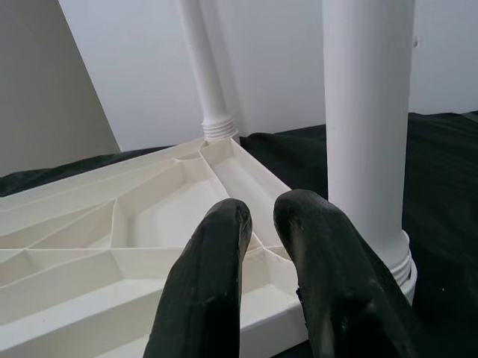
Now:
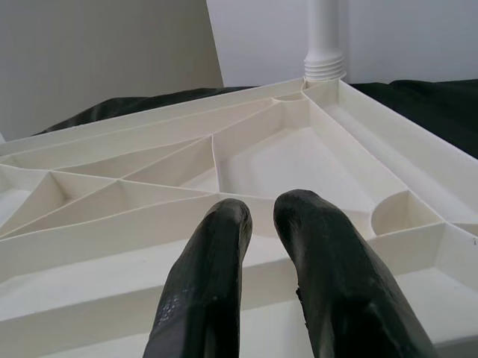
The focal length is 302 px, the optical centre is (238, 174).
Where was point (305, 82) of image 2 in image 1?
[205, 141]
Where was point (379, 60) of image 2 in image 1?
[257, 120]
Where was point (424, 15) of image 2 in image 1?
[280, 89]
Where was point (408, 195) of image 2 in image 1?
hidden
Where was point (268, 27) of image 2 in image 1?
[170, 99]
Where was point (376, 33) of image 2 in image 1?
[251, 102]
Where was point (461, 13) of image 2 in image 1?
[302, 87]
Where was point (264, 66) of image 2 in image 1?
[172, 129]
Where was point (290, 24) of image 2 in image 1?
[188, 96]
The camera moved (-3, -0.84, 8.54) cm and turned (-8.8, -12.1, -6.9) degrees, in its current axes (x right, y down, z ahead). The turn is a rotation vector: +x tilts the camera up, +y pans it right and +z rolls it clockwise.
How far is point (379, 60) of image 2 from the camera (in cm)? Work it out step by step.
In image 1: (257, 120)
Lens distortion: small
Without the rotation = (257, 120) rotated by (8.8, 12.1, 6.9) degrees = (335, 74)
Parallax in x = 335 - 379 = -44 px
Pixels from centre = 335 - 238 = 97 px
Depth = (focal length * move right - pixels from centre * move ahead) / parallax = (302 * (-3) - 97 * 8.54) / (-44) = (-906 - 828.38) / (-44) = -1734.38 / (-44) = 39.4 cm
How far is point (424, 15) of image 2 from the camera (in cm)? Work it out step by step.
In image 1: (280, 89)
Lens distortion: small
Without the rotation = (280, 89) rotated by (8.8, 12.1, 6.9) degrees = (367, 40)
Parallax in x = 367 - 424 = -57 px
Pixels from centre = 367 - 238 = 129 px
Depth = (focal length * move right - pixels from centre * move ahead) / parallax = (302 * (-3) - 129 * 8.54) / (-57) = (-906 - 1101.66) / (-57) = -2007.66 / (-57) = 35.2 cm
